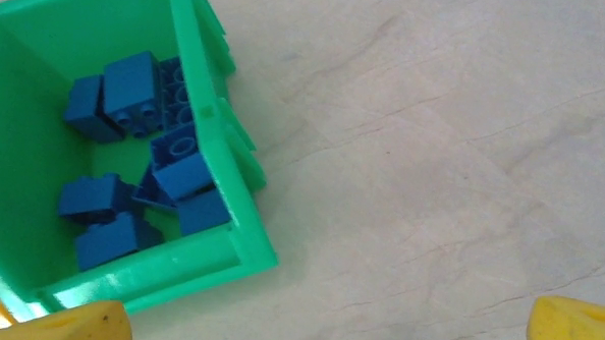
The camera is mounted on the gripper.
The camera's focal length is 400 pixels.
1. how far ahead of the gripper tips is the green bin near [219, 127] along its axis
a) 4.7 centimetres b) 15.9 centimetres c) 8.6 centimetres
c)
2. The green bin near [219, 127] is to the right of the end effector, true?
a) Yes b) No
b)
